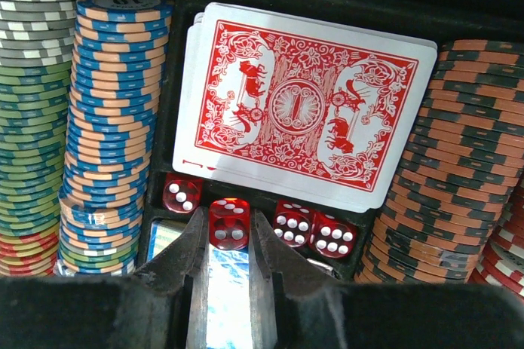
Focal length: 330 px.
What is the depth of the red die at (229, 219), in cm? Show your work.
Physical size ≈ 2.3 cm
Opposite edges: (229, 198), (229, 249)
Size in the image = 249 − 198 = 51 px
Depth = focal length × physical size ÷ size in the image = 330 × 2.3 ÷ 51 = 14.9 cm
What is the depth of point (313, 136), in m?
0.13
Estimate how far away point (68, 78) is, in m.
0.15
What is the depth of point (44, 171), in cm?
15.4
